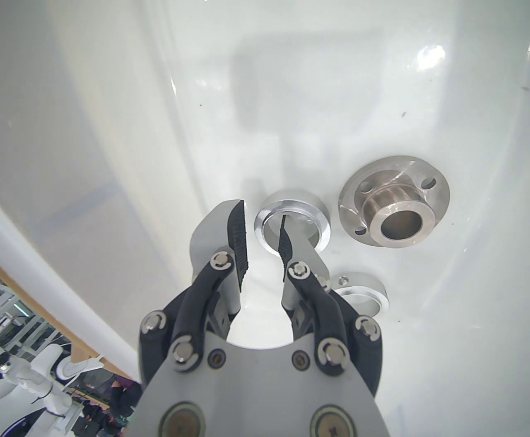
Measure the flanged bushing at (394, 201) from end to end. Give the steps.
Physical size ~ 4.9 cm
Edge pixels: (394, 155), (394, 248)
Size in pixels = 248 - 155 = 93 px
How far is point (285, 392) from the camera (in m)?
0.051
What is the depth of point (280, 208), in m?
0.124
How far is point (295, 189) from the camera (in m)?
0.125
